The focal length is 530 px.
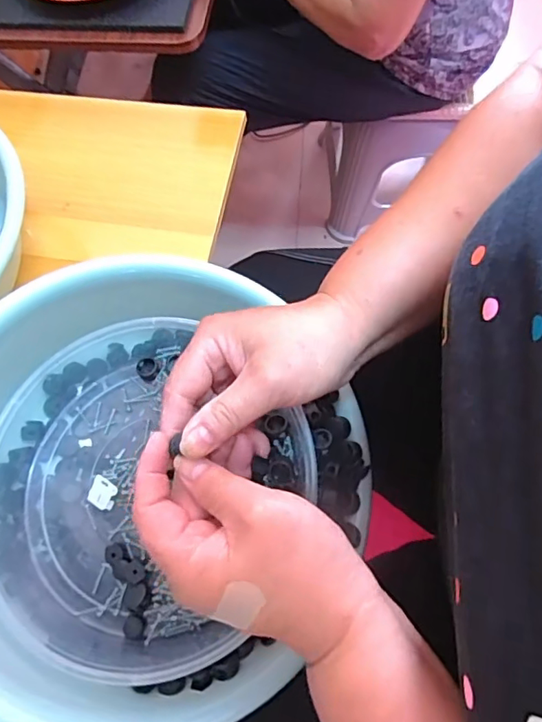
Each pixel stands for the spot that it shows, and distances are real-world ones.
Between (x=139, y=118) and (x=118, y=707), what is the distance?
558 mm

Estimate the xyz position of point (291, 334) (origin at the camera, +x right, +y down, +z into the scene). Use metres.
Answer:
(0.011, -0.015, 0.287)

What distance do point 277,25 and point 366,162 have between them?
0.30m

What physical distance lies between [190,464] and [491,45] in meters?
0.72

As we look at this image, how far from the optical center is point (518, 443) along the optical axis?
184 millimetres

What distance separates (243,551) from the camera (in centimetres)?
24.5

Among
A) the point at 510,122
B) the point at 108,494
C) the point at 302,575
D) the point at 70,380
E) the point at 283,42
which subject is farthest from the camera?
the point at 283,42

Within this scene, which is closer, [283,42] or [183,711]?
[183,711]

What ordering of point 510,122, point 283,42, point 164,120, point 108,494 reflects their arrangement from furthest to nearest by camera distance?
point 283,42
point 164,120
point 108,494
point 510,122

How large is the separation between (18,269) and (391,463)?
42.1cm

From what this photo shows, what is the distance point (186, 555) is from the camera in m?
0.26

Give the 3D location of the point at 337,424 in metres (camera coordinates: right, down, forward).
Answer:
(0.050, 0.046, 0.405)

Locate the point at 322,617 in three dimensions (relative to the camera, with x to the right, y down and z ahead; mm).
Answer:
(22, 109, 241)

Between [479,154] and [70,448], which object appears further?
[70,448]

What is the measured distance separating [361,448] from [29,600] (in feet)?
0.84

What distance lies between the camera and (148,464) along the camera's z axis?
0.934ft

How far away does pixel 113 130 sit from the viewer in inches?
23.41

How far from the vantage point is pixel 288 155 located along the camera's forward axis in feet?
4.17

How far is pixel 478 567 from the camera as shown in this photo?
0.20 metres

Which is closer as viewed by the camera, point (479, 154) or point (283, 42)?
point (479, 154)

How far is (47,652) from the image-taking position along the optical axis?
0.35 meters

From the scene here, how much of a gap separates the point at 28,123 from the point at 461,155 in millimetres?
533

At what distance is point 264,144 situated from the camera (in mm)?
1228
